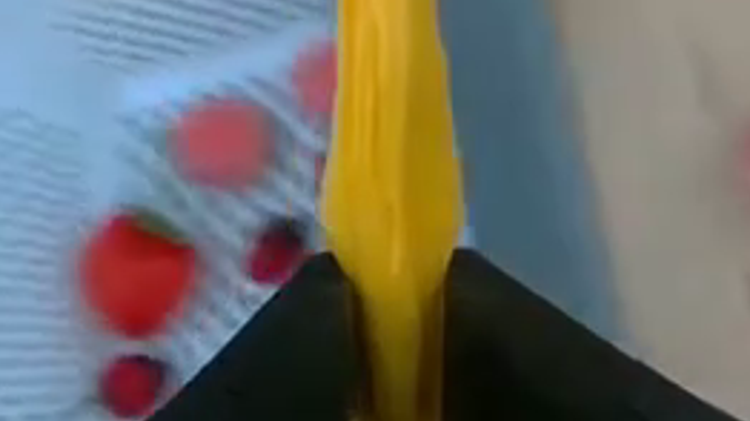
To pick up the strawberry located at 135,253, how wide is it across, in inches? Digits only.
1.5
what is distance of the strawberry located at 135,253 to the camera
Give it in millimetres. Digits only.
296
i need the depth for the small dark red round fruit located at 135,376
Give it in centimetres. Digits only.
30.4
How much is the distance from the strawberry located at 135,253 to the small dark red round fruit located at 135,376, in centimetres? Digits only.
4.2
